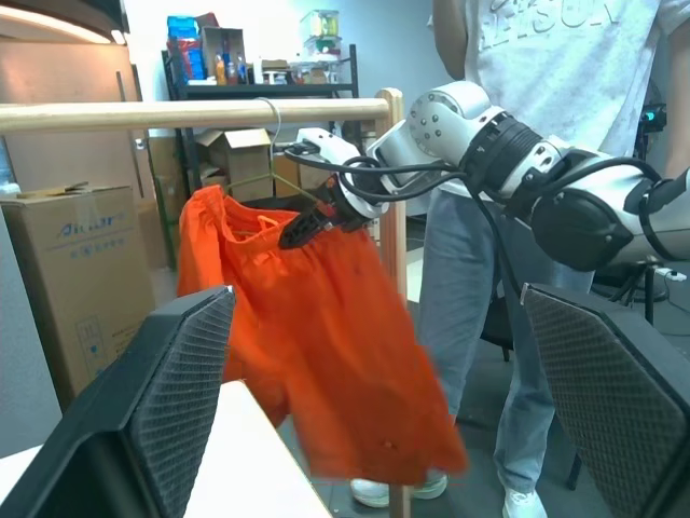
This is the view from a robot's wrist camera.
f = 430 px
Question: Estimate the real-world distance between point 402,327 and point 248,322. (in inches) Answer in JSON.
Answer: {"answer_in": 7.9}

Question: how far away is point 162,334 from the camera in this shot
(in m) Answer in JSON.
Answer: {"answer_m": 0.073}

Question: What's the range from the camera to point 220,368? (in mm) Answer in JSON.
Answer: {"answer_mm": 98}

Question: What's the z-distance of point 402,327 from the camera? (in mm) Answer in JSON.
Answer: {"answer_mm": 547}

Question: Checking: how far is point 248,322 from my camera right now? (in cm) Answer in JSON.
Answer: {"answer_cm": 56.2}

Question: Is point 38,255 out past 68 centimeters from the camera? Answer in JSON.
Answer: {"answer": true}

